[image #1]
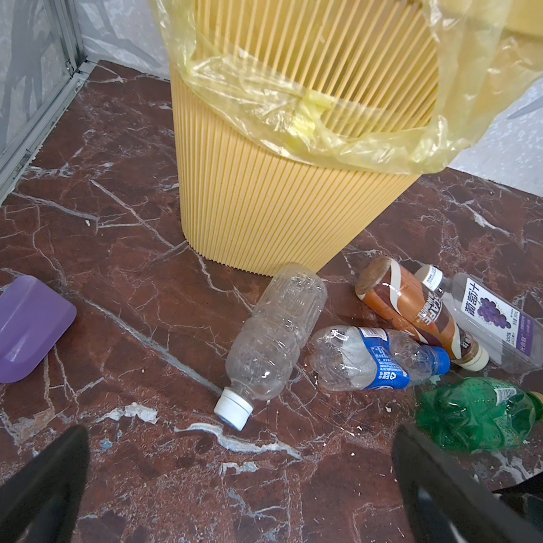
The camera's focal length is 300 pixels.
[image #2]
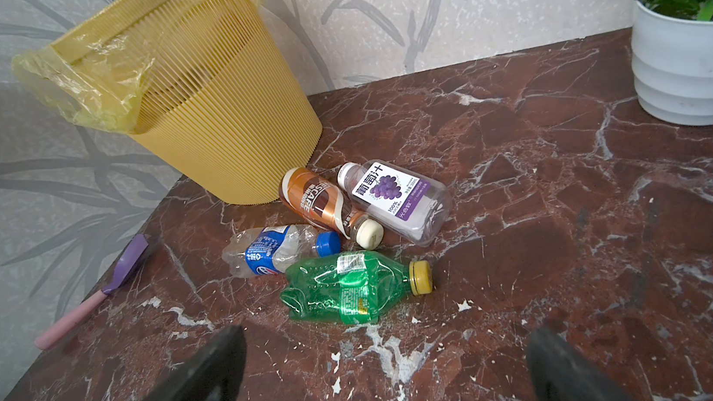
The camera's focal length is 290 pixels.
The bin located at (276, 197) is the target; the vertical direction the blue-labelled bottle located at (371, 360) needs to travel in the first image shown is up.
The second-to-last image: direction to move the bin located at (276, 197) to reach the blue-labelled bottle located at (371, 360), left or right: right
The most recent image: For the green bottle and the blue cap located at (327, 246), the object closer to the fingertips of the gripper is the green bottle.
